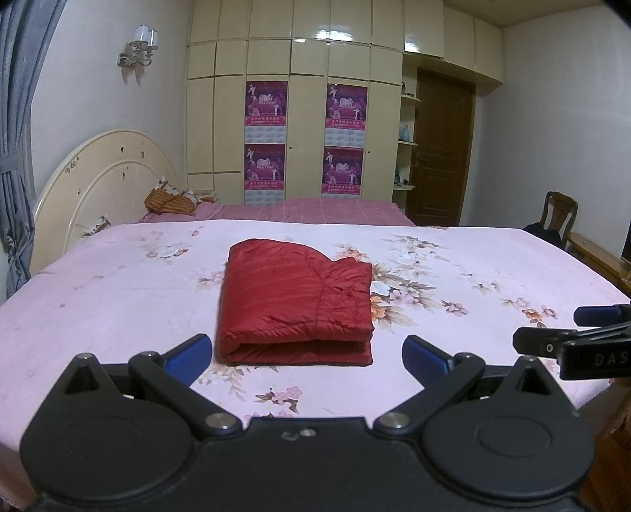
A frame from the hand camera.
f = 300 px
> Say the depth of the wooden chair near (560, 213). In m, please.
1.78 meters
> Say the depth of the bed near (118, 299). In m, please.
0.48 meters
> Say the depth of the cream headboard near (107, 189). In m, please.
1.25 meters
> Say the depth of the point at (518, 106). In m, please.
2.11 meters
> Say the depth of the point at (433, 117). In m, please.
2.80 meters
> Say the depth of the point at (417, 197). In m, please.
3.23 meters
